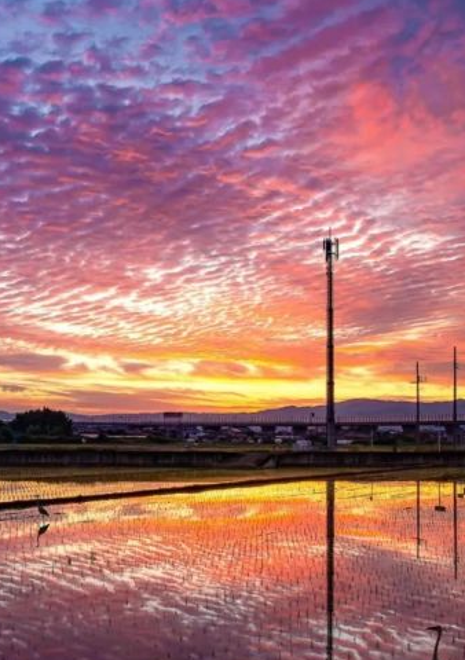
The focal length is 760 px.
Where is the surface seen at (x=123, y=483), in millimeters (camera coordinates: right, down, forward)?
(-6165, 9069, 43643)

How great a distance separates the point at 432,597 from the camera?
1295 cm

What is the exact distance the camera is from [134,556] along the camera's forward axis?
17946 mm

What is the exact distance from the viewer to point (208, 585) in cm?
1429

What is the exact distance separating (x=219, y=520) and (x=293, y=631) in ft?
48.3

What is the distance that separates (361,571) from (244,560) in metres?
2.93

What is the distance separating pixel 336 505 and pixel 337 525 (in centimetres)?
722

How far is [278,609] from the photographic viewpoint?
12172 mm

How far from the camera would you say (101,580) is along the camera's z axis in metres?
14.9

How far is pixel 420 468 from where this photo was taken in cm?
5861

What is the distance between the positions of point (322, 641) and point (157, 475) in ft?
138

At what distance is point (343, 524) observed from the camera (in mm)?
23898

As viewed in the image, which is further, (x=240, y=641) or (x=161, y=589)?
(x=161, y=589)

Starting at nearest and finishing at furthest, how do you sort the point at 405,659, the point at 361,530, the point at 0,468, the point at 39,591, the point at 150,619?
the point at 405,659 < the point at 150,619 < the point at 39,591 < the point at 361,530 < the point at 0,468

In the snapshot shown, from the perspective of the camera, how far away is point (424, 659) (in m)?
9.32

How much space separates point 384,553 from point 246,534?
506 cm

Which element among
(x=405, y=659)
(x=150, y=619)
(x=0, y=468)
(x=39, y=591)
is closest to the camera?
(x=405, y=659)

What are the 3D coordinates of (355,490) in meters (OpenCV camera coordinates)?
(6.48, 8.63, 38.80)

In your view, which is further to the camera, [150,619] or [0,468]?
[0,468]

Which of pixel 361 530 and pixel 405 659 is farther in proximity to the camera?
pixel 361 530

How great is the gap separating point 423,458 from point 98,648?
59.0 meters

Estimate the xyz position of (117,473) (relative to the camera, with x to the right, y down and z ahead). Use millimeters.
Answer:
(-7743, 10203, 52360)

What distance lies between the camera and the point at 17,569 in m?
16.3
